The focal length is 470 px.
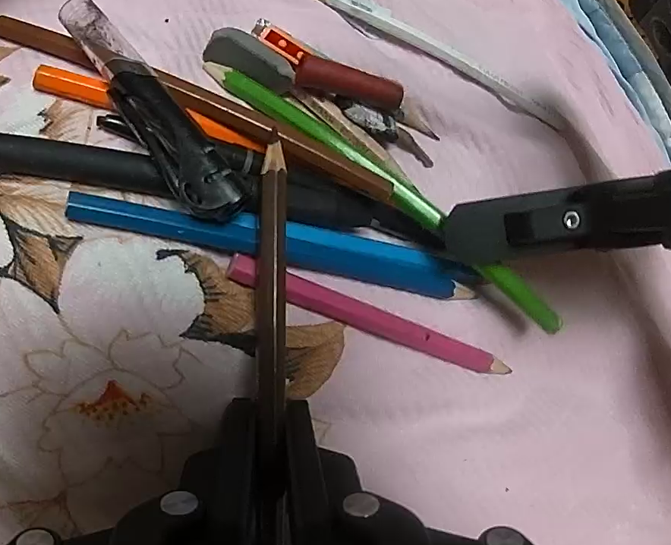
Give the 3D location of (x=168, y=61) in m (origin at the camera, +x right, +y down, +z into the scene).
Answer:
(-0.052, -0.069, 0.132)

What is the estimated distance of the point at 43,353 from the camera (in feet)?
0.30

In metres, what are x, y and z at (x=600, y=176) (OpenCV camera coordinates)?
(0.158, -0.057, 0.240)

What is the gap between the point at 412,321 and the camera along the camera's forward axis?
0.486ft

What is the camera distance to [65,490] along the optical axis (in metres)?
0.08

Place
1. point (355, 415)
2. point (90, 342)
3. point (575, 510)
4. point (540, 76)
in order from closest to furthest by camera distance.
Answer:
point (90, 342) < point (355, 415) < point (575, 510) < point (540, 76)

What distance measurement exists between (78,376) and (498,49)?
0.26m

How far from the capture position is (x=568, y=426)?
16.7 cm

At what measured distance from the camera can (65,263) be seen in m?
0.10

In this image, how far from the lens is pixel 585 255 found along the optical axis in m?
0.21

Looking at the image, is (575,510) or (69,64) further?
(575,510)

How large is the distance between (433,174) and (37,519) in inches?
6.68

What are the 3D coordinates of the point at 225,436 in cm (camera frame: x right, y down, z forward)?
(-2.3, 3.6, 9.6)

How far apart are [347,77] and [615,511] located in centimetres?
21.6

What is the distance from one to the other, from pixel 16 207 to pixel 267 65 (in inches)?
3.56

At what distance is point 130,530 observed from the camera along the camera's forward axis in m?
0.06

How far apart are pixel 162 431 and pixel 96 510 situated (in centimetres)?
2.5

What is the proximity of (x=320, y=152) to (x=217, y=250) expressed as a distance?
46 mm

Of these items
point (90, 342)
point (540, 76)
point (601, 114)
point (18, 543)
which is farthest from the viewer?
point (601, 114)

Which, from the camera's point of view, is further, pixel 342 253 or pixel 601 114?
pixel 601 114

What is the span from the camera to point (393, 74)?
18.2 centimetres

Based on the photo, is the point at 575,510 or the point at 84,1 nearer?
the point at 84,1

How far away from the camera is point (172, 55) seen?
0.439 feet
